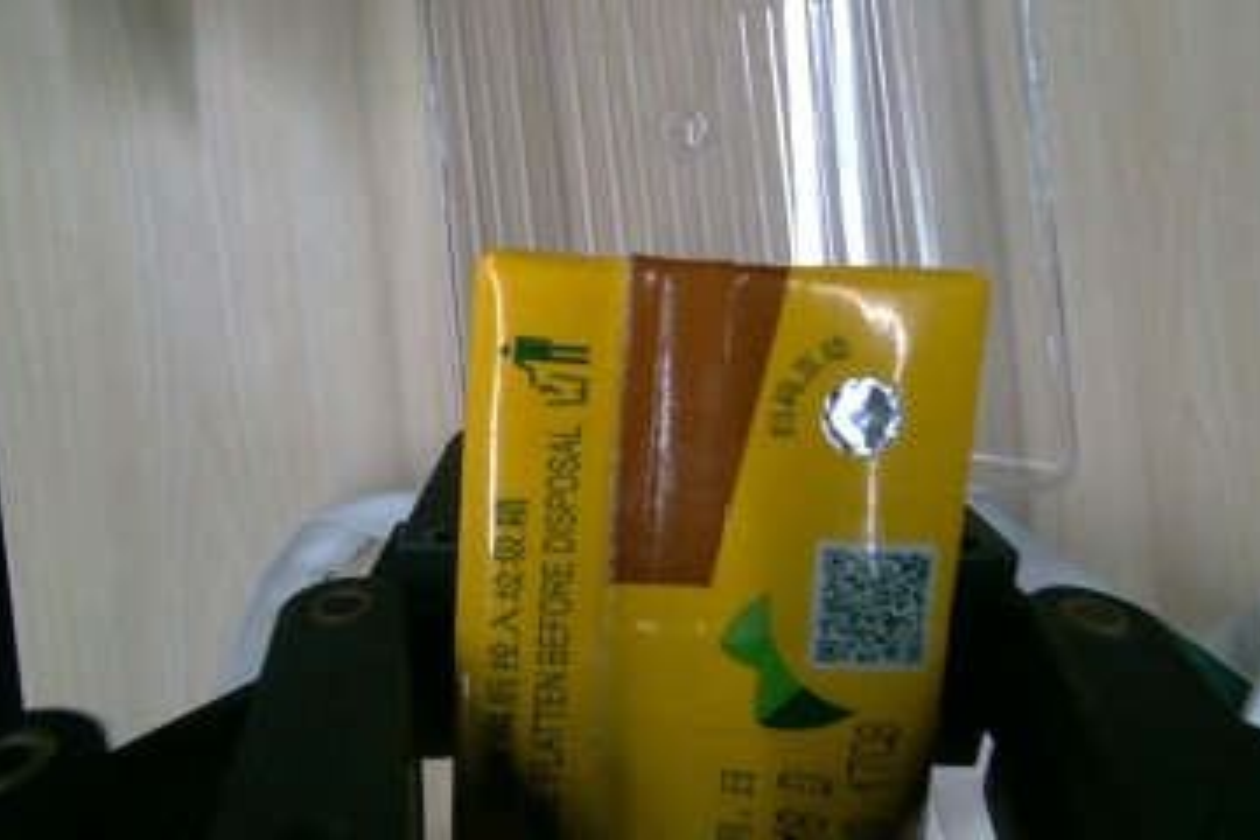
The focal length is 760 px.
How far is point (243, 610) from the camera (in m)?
0.254
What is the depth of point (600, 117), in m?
0.260
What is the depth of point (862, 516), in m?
0.069
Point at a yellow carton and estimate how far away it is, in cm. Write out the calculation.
Position in the image: (722, 411)
Edge pixels: (464, 542), (953, 563)
Size in pixels = sqrt((953 - 464)^2 + (563 - 542)^2) = 489 px
Physical size ≈ 4.5 cm
Depth = focal length * physical size / size in pixels = 760 * 4.5 / 489 = 7.0 cm
